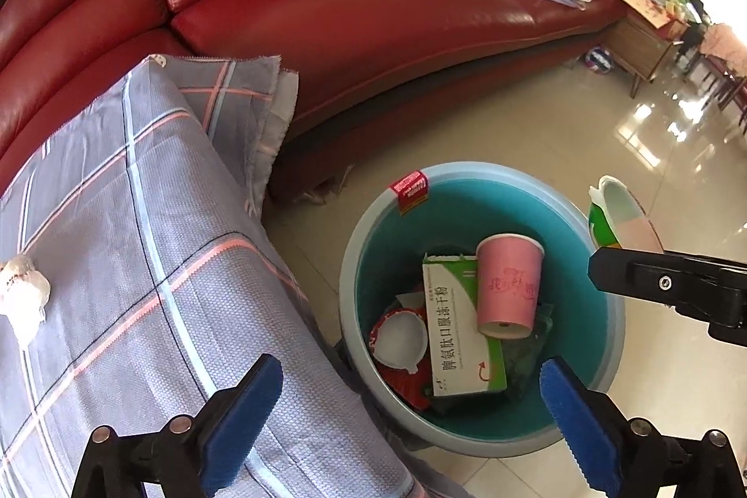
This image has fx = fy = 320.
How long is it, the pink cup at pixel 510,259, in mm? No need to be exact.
100mm.

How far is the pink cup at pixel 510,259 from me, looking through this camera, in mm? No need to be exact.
284mm.

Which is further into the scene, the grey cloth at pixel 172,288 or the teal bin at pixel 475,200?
The teal bin.

